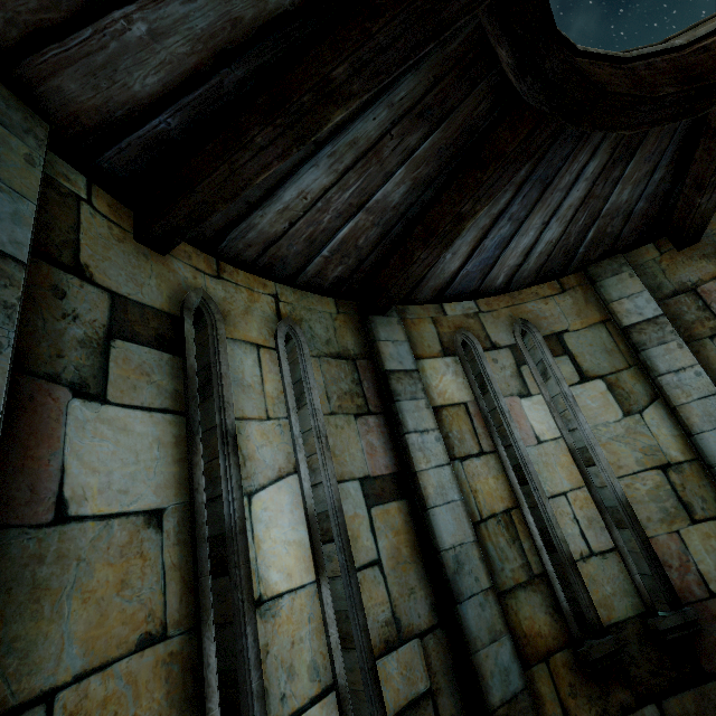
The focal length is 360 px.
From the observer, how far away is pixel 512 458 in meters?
4.29

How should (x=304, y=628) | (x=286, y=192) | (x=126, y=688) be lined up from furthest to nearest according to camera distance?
(x=286, y=192) → (x=304, y=628) → (x=126, y=688)

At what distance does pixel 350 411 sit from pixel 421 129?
8.12ft

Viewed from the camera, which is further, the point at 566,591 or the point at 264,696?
the point at 566,591

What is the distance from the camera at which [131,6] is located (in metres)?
1.70

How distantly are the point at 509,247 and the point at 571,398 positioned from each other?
2.06m

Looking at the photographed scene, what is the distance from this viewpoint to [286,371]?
3236mm

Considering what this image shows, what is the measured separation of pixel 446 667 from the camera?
2.90 metres

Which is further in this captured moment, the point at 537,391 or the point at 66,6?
the point at 537,391

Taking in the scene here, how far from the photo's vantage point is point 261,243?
3223 millimetres

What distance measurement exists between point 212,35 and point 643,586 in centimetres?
579

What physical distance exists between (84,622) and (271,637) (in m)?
1.10

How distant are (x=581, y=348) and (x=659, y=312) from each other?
1021 mm

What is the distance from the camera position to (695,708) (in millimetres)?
3330

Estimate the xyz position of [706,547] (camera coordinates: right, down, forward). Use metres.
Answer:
(3.71, 2.02, 3.81)

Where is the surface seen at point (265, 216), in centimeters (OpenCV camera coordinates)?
(-77, -118, 297)

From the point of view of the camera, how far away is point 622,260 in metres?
4.97

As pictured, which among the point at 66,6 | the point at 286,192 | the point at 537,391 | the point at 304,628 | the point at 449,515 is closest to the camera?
the point at 66,6

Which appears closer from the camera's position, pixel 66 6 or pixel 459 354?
pixel 66 6

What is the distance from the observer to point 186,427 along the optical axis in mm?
2291

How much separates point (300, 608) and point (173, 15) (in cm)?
346

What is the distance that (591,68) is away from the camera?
251cm

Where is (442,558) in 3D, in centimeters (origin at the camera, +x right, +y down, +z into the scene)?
(76, 181, 323)
